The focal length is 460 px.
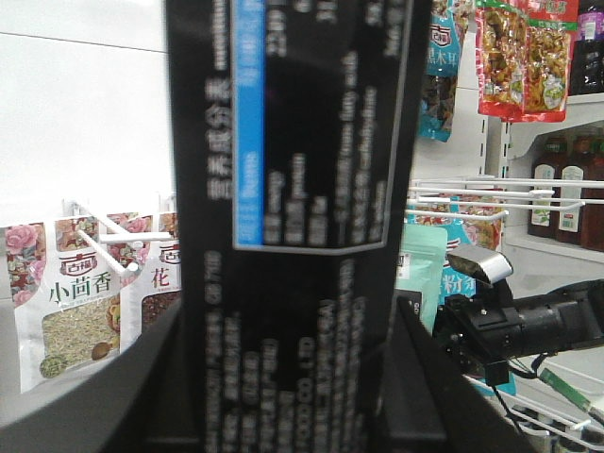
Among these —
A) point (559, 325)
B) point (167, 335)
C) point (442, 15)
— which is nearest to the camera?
point (167, 335)

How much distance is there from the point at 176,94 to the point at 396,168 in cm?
3.2

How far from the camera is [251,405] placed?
0.075 meters

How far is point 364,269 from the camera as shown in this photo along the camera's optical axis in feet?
0.223

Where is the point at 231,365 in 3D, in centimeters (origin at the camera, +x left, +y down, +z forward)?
(1.0, 2.5, 7.5)

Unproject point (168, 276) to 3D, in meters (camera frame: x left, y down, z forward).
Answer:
(0.151, 0.085, 0.577)

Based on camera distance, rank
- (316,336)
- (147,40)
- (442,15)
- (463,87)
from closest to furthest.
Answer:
(316,336) < (147,40) < (442,15) < (463,87)

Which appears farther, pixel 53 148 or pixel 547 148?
pixel 547 148

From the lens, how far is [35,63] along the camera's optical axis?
1.723 feet

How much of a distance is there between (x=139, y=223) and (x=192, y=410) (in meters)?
0.497

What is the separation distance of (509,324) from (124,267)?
418 mm

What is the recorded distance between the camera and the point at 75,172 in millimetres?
558

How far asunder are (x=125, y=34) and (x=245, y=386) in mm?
585

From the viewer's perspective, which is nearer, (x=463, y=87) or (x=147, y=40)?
(x=147, y=40)

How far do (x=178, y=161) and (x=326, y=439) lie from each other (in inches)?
1.92

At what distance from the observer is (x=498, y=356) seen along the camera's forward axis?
0.456 meters

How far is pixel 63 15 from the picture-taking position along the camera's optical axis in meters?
0.534

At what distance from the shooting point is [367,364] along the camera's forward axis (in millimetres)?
75

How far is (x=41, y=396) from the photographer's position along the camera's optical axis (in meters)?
0.556

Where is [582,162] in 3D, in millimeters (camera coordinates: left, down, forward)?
(-589, -91, 958)

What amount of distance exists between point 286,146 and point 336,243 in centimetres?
1.5

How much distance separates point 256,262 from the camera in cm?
7.1

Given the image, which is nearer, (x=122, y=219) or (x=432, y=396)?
(x=432, y=396)
